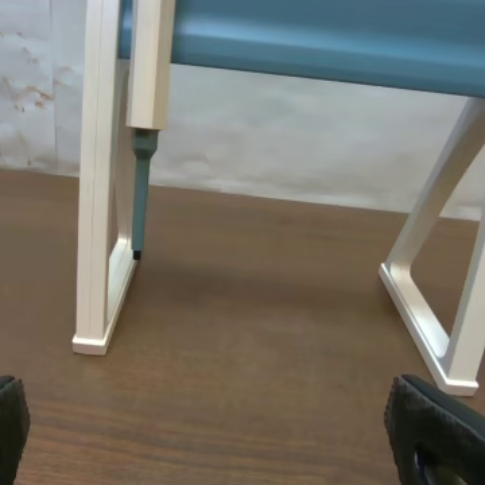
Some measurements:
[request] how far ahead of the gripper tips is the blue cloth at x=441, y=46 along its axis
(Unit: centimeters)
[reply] 23.0cm
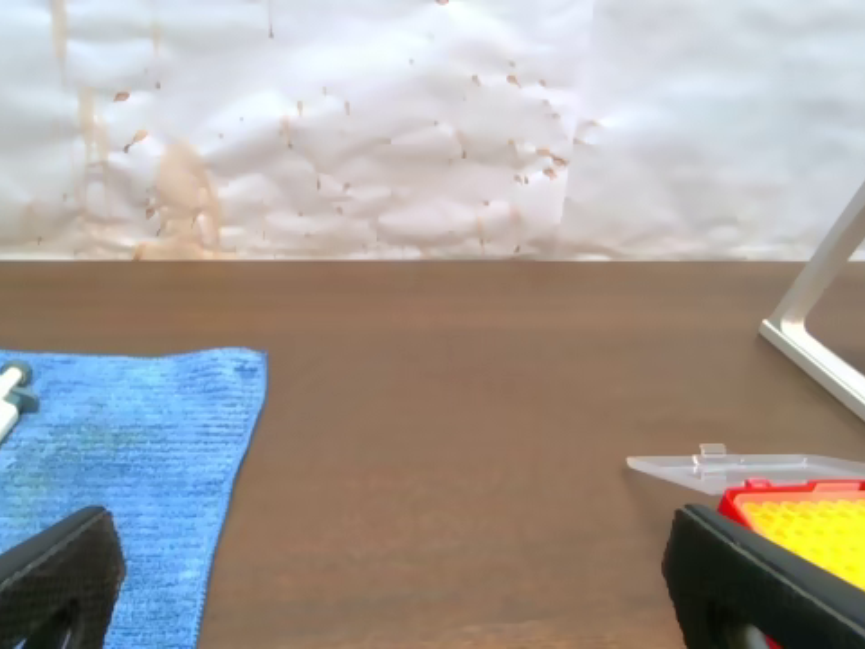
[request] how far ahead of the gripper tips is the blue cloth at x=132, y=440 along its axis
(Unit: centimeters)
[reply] 21.6cm
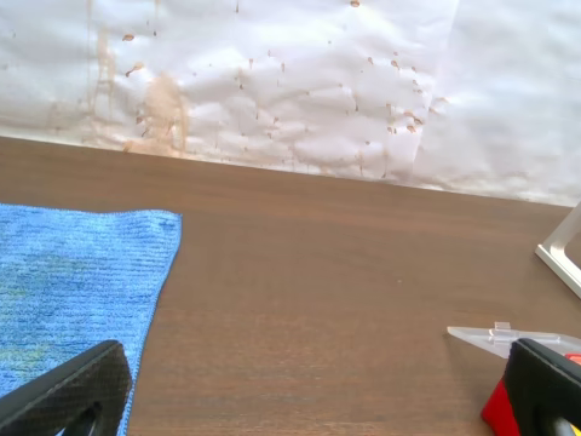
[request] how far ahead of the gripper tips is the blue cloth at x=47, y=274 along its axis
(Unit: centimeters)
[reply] 20.2cm
